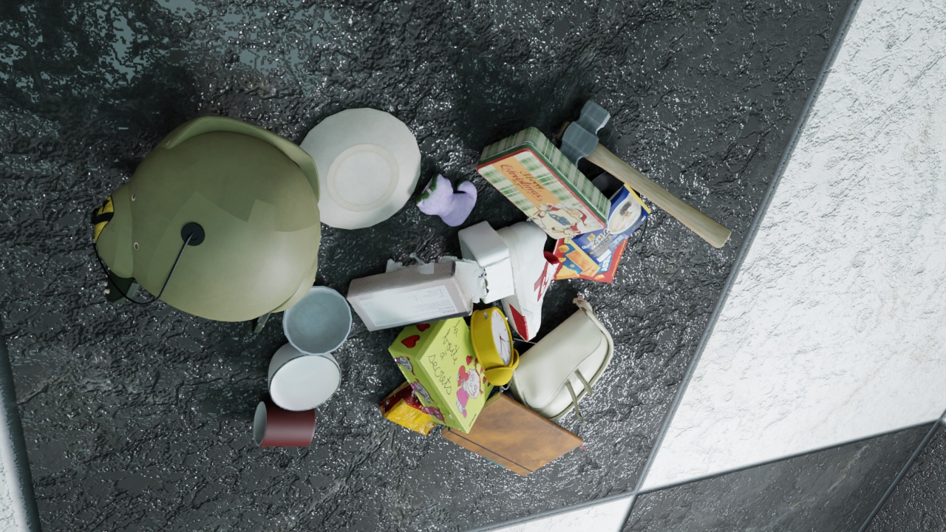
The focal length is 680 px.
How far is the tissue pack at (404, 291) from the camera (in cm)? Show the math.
Opposite edges: (346, 298), (476, 276)
Physical size across the view ≈ 20.7 cm
Size in pixels = √((476 − 346)² + (298 − 276)²) = 132 px
Depth = focal length × physical size / size in pixels = 680 × 20.7 / 132 = 106.6 cm
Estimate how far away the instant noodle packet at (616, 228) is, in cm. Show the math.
Opposite edges: (639, 197), (586, 254)
Physical size across the view ≈ 13.1 cm
Size in pixels = √((639 − 586)² + (254 − 197)²) = 78 px
Depth = focal length × physical size / size in pixels = 680 × 13.1 / 78 = 114.2 cm
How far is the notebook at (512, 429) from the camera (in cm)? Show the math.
Opposite edges: (442, 432), (582, 442)
Physical size across the view ≈ 27.4 cm
Size in pixels = √((582 − 442)² + (442 − 432)²) = 140 px
Depth = focal length × physical size / size in pixels = 680 × 27.4 / 140 = 133.1 cm
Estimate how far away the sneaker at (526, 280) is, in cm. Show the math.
Opposite edges: (525, 221), (530, 341)
Physical size across the view ≈ 20.9 cm
Size in pixels = √((530 − 525)² + (341 − 221)²) = 120 px
Depth = focal length × physical size / size in pixels = 680 × 20.9 / 120 = 118.4 cm
